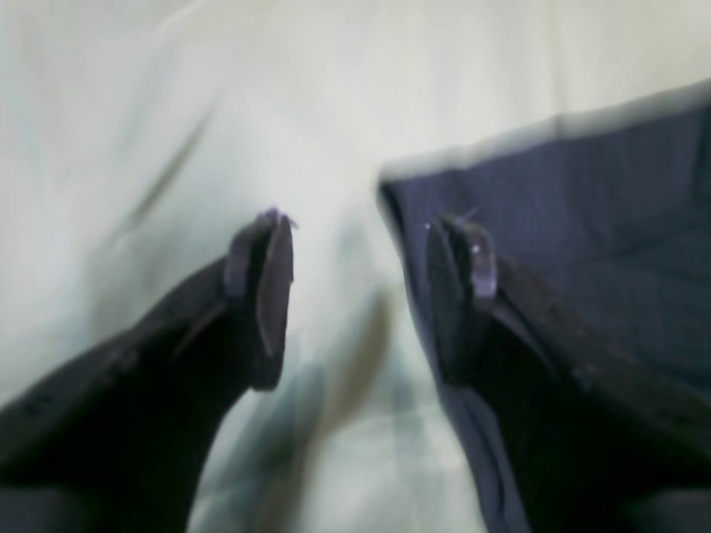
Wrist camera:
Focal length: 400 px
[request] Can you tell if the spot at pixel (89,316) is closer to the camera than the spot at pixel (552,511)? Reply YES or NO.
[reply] NO
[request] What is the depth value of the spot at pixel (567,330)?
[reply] 2.7 inches
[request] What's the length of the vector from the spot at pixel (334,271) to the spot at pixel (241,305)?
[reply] 4.1 inches
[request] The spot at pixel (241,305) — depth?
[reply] 3.2 inches
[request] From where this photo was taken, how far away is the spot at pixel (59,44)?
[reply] 7.7 inches
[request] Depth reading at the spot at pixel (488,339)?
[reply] 3.2 inches
